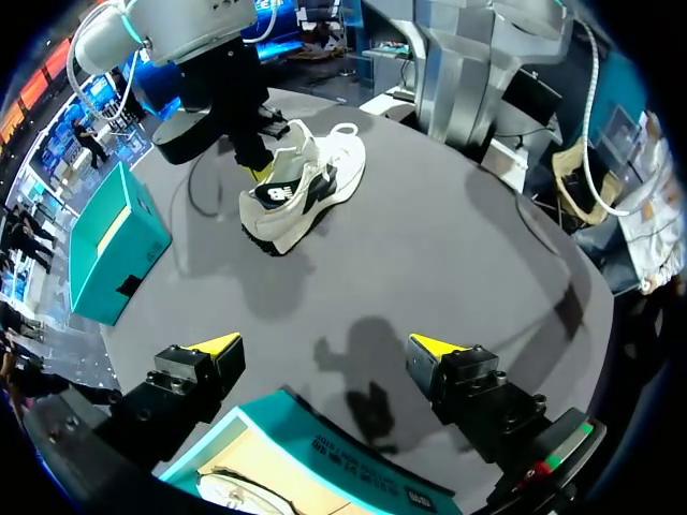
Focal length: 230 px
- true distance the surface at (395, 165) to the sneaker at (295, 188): 0.229 m
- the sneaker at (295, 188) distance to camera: 0.360 m
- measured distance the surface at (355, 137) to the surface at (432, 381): 0.442 m
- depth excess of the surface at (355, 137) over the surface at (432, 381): 0.333 m
